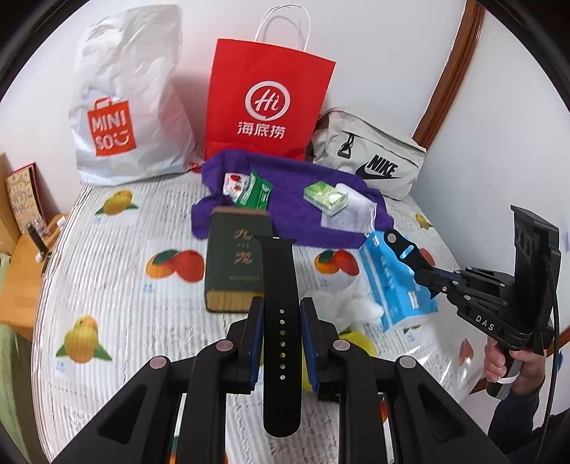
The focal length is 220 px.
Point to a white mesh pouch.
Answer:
[351,211]

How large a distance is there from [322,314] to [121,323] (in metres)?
0.25

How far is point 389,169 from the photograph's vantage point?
0.49 metres

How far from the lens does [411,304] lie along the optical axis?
25.8 centimetres

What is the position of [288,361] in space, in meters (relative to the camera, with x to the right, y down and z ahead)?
(0.003, 0.058, 0.101)

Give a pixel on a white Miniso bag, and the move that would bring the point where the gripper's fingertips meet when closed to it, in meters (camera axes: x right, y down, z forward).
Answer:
(124, 104), offset (-0.225, -0.242, 0.071)

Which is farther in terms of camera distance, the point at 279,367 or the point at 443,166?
the point at 443,166

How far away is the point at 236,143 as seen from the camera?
0.41m

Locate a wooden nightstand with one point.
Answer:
[21,271]

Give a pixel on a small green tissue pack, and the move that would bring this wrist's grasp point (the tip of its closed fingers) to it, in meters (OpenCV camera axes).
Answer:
(326, 196), offset (0.083, -0.129, 0.261)

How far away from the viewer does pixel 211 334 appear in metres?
0.23

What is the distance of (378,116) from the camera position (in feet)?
1.81

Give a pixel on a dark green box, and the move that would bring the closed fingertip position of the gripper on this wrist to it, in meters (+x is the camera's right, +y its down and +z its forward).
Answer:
(233, 260), offset (-0.050, -0.022, 0.095)

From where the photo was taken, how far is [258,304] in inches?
4.38

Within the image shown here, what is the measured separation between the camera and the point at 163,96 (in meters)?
0.23

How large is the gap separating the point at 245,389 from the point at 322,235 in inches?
11.50

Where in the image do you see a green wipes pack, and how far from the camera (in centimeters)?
[258,190], 38.0 centimeters

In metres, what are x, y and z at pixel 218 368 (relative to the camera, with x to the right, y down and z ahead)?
(-0.022, 0.041, 0.066)

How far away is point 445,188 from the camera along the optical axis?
59.0cm

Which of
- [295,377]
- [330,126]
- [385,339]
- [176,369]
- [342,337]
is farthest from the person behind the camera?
[330,126]

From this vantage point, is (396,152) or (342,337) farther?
(396,152)

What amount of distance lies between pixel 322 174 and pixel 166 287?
1.308ft

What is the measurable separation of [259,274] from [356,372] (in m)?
0.17
